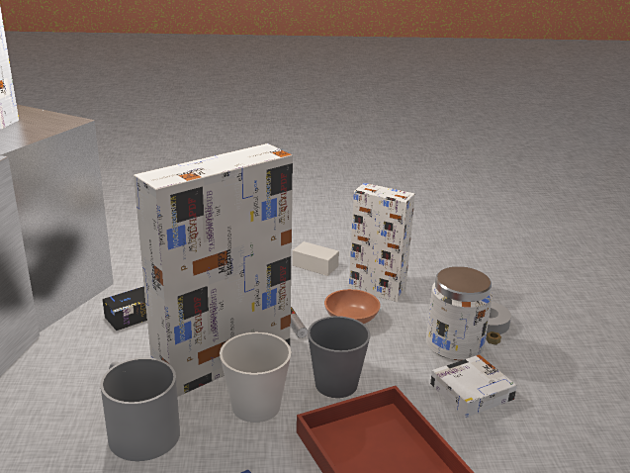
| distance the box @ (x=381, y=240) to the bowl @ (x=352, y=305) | 4.5 inches |
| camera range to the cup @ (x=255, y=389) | 33.8 inches |
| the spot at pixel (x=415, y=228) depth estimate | 55.8 inches |
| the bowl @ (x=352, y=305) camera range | 44.8 inches |
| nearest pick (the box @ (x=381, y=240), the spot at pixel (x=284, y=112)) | The box @ (x=381, y=240) |
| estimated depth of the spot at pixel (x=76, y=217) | 42.3 inches |
